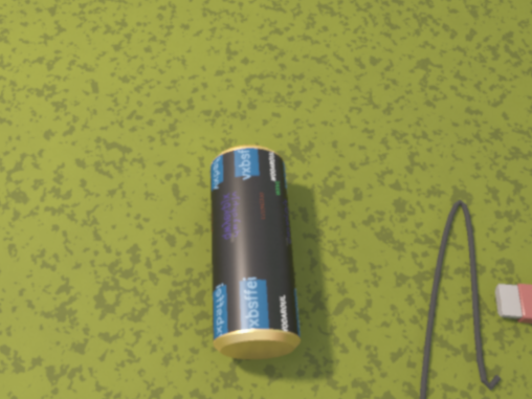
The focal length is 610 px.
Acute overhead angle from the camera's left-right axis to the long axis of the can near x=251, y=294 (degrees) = 87
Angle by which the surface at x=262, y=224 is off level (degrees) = 13
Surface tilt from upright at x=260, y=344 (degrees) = 1
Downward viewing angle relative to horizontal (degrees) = 61
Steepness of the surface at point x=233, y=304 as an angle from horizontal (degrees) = 33
